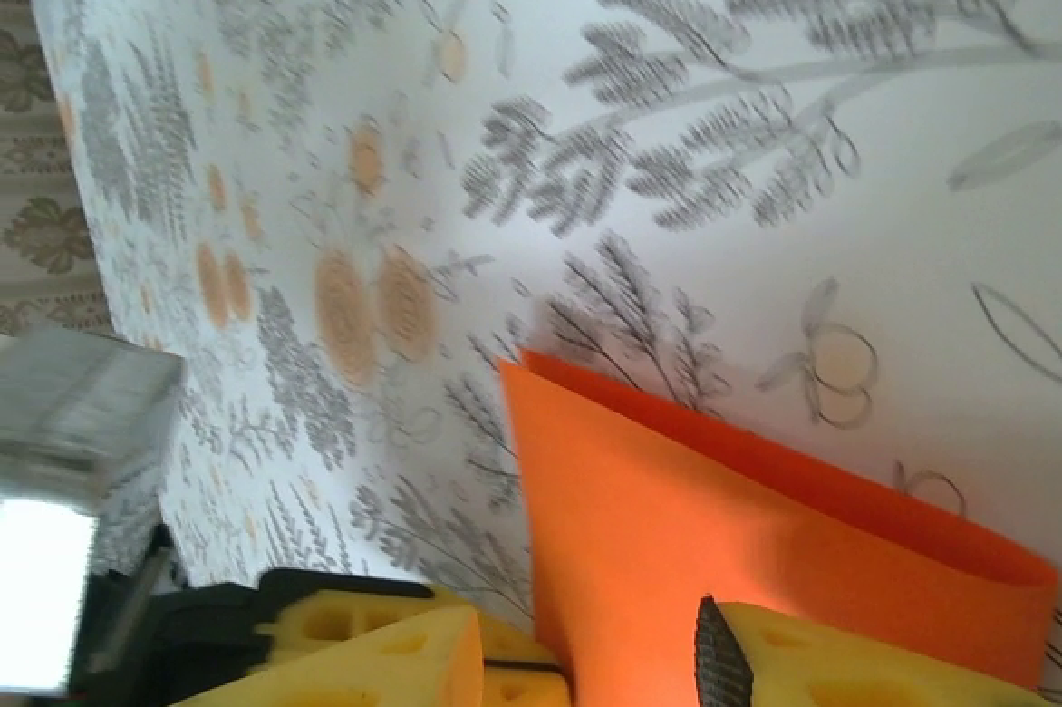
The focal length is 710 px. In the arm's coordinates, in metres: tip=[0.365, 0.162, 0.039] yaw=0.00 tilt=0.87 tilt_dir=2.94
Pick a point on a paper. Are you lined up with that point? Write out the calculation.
Paper: at (725, 512)
Going straight down, the gripper lands at: (728, 558)
Offset right in the image ≈ -0.001 m
Offset up in the image ≈ 0.008 m
Image right, in the arm's axes = (cos(yaw), sin(yaw)) = (cos(0.00), sin(0.00)) = (1.000, 0.000)
Image up, in the arm's axes = (-sin(yaw), cos(yaw)) = (0.000, 1.000)
Move = offset right * image right + offset up * image up = -0.001 * (1.000, 0.000) + 0.008 * (0.000, 1.000) = (-0.001, 0.008) m
Target = tip + move = (0.365, 0.162) + (-0.001, 0.008) = (0.364, 0.170) m
Length of the move = sqrt((-0.001)^2 + 0.008^2) = 0.008 m
Lined up (within 0.02 m)? 0.008 < 0.02, so yes
